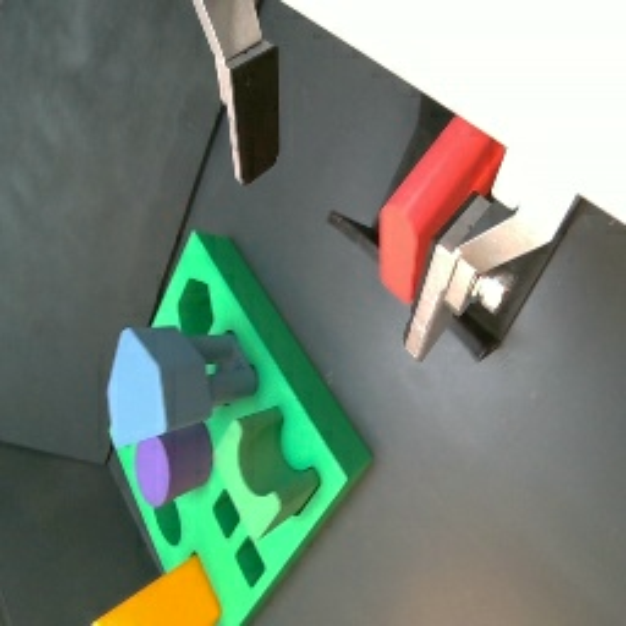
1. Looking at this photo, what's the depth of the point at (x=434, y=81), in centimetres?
7 cm
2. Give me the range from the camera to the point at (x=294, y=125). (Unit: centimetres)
37 cm
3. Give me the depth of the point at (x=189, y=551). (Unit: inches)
15 in
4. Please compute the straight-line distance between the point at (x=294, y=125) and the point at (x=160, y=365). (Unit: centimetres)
22 cm
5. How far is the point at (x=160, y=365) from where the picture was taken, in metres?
0.25 m
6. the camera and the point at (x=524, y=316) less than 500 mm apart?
Yes
